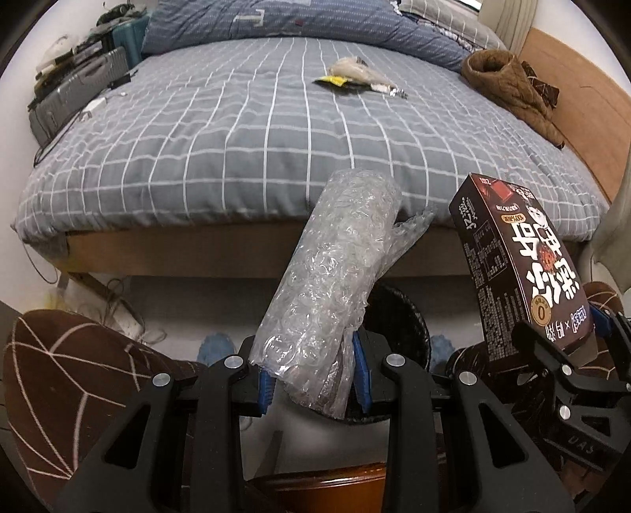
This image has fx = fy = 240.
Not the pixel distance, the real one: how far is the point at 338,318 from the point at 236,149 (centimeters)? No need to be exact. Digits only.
24
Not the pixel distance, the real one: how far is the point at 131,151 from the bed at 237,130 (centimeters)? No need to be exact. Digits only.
15
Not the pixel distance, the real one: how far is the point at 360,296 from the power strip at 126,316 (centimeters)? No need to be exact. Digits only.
82
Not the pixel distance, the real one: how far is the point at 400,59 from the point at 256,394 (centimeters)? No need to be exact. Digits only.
106
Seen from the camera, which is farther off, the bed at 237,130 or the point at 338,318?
bed at 237,130
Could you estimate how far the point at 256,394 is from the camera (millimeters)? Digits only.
65
